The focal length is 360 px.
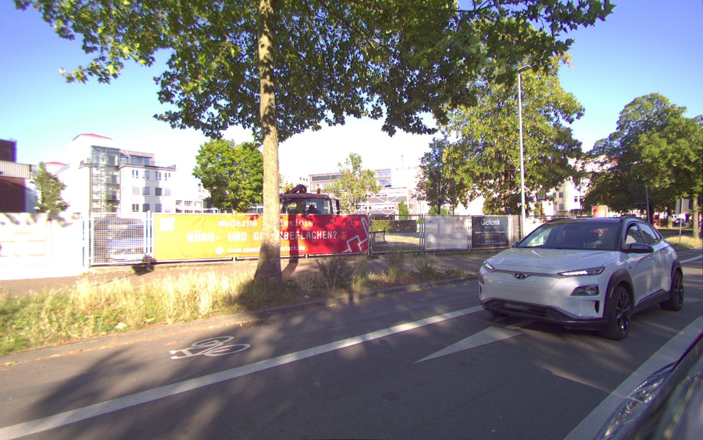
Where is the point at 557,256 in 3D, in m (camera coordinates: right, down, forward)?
(2.82, 0.52, 4.86)

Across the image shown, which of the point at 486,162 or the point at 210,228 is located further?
the point at 486,162

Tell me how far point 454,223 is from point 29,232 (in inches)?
582

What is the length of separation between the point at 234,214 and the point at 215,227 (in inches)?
29.7

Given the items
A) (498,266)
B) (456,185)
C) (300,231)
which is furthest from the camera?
(456,185)

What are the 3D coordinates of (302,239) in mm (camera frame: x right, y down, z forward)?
(-1608, 849, 13199)

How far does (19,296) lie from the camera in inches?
262

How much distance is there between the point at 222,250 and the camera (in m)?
12.1

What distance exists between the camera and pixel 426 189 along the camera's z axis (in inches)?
1256

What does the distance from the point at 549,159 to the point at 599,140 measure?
101ft

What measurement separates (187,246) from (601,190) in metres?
49.3

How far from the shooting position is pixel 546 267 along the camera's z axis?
185 inches

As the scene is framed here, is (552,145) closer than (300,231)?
No

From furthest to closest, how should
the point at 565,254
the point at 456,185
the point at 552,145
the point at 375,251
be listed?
1. the point at 456,185
2. the point at 552,145
3. the point at 375,251
4. the point at 565,254

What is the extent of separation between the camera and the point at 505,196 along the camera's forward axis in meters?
22.6

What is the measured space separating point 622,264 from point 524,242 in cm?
156

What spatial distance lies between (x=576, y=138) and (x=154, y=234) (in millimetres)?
20612

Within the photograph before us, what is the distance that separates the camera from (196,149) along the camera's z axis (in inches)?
1248

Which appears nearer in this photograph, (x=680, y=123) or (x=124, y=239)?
(x=124, y=239)

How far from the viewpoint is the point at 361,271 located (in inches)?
346

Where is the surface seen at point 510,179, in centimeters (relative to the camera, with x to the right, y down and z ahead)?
(996, -210, 2217)

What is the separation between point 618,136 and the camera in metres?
41.7

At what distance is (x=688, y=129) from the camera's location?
25.0 metres
